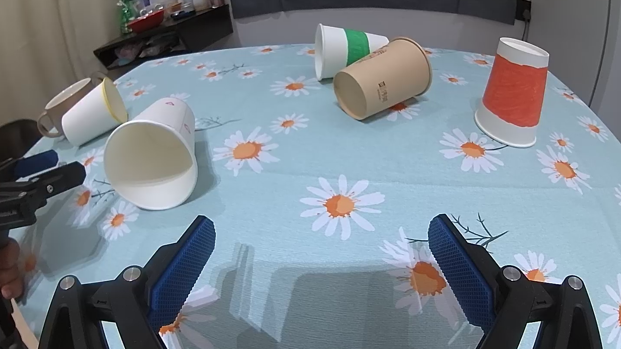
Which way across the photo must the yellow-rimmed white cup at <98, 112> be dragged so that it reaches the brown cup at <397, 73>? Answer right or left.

Right

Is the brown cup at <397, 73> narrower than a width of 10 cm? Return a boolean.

True

